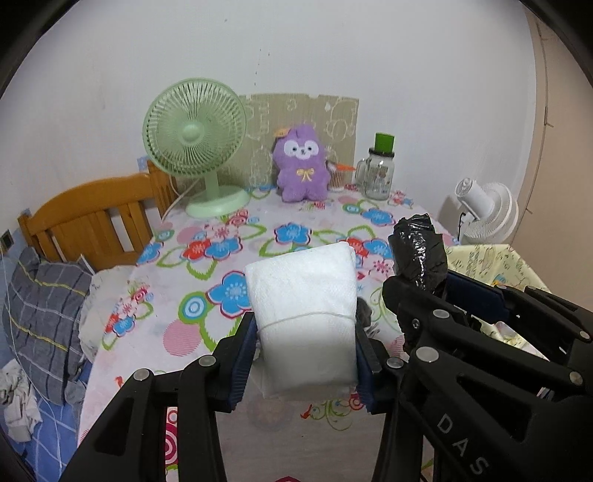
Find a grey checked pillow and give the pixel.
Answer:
(40, 296)

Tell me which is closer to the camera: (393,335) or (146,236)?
(393,335)

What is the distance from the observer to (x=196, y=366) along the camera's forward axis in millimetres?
69

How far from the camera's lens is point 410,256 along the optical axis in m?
0.11

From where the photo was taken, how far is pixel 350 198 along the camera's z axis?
594mm

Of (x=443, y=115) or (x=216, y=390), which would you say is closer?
(x=216, y=390)

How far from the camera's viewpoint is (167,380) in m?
0.06

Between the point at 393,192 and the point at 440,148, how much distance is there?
306 millimetres

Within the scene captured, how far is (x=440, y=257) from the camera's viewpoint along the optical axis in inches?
4.32

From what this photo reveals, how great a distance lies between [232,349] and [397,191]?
0.72 m

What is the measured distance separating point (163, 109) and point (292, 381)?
471 mm

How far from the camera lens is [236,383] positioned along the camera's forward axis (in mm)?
70

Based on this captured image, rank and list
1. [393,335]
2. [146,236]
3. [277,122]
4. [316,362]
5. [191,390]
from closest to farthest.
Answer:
[191,390]
[316,362]
[393,335]
[277,122]
[146,236]

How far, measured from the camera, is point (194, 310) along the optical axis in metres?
0.29

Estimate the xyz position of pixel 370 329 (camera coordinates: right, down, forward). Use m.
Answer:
(0.092, 0.090, 0.272)

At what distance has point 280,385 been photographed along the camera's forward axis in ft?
0.28

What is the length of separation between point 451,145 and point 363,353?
3.014 ft

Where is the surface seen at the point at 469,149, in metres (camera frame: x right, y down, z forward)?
(0.691, -0.446, 0.655)
